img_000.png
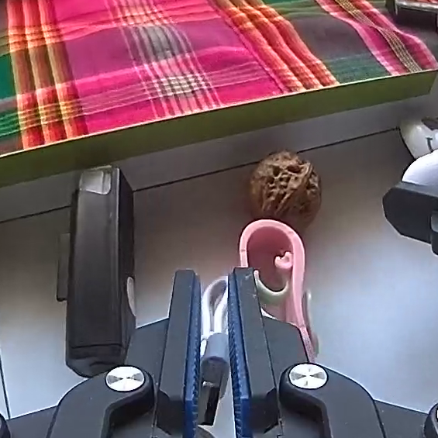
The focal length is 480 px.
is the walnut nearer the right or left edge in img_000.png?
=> right
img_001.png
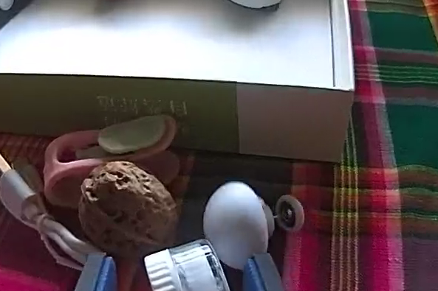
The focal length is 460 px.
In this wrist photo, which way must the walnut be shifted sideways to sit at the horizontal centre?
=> right
